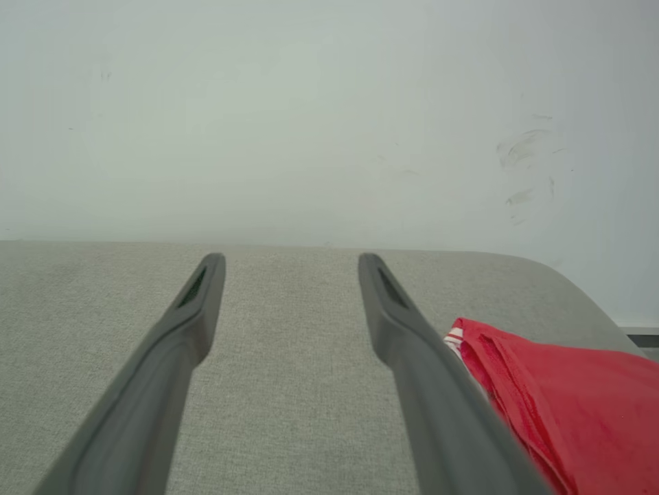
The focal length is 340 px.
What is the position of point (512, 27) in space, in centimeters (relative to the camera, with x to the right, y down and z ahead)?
(28.1, -34.0, 53.7)

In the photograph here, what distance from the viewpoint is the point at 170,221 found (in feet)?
2.258

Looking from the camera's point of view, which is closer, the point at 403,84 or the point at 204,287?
the point at 204,287

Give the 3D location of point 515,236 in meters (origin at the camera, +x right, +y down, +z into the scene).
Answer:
(0.366, -0.022, 0.710)

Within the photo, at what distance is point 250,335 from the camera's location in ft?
1.108

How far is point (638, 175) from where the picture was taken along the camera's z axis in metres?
0.655

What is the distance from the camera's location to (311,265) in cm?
46.9

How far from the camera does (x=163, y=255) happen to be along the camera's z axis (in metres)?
0.484

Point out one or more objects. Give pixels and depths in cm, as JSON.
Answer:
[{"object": "garment", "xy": [583, 405], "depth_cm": 26.7}]

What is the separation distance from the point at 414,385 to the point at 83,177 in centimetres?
80.1

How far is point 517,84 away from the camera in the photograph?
577 mm

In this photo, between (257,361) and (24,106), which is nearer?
(257,361)

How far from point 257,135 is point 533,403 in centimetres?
55.0

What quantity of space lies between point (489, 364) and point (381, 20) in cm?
51.0

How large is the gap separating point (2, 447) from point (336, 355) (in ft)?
0.933

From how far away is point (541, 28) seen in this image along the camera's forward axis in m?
0.539

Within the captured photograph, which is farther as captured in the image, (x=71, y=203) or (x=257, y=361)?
(x=71, y=203)

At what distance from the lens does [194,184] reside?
0.650m
